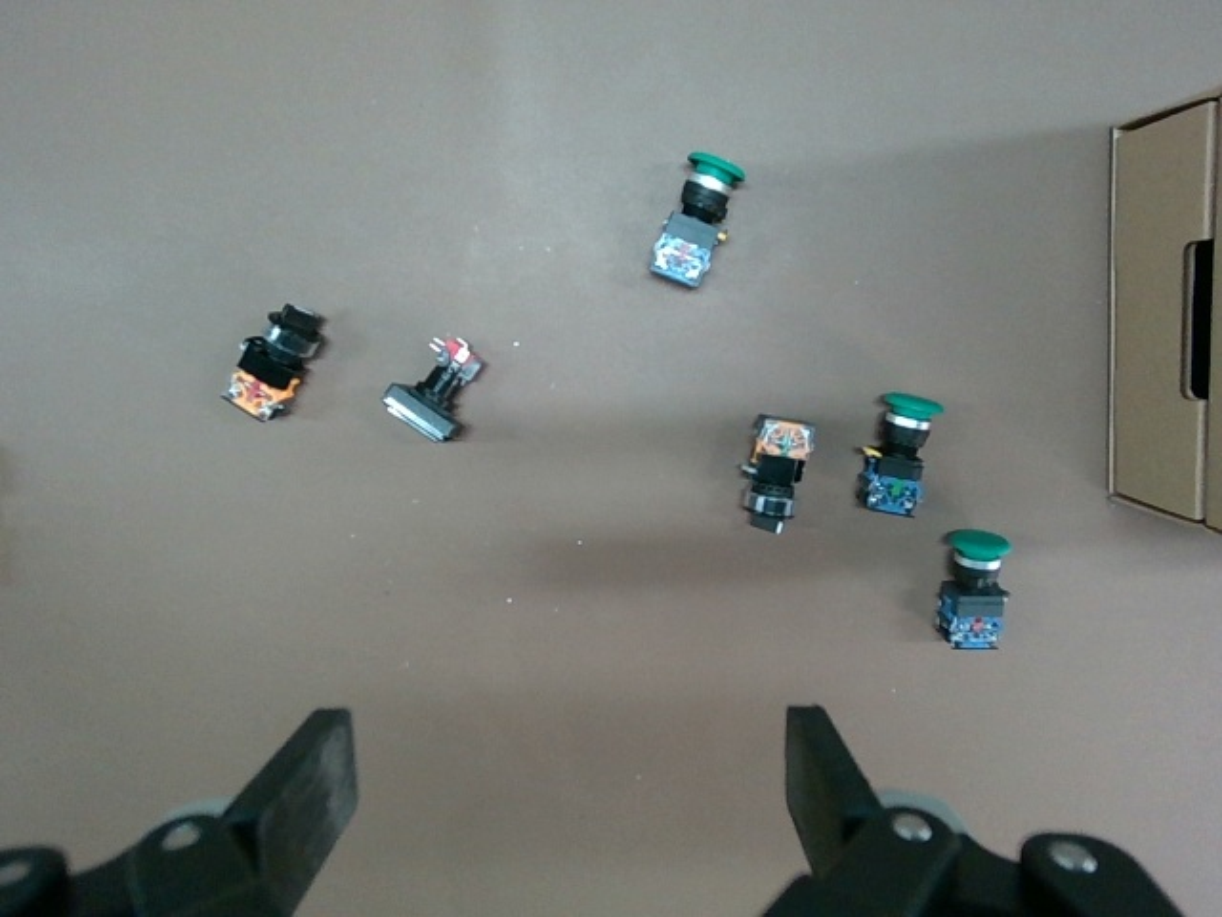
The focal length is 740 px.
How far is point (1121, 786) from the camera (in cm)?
55.1
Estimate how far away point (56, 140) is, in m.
0.48
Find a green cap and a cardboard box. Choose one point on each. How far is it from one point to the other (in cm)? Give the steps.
Green cap: pixel (722, 170), depth ≈ 45.0 cm
Cardboard box: pixel (1165, 457), depth ≈ 44.9 cm
Gap across the image ≈ 32.3 cm
Depth gap = 45.0 − 44.9 = 0.1 cm
Distance = √(gap across the image² + depth gap²) = √(32.3² + 0.1²) = 32.3 cm
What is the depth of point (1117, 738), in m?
0.54
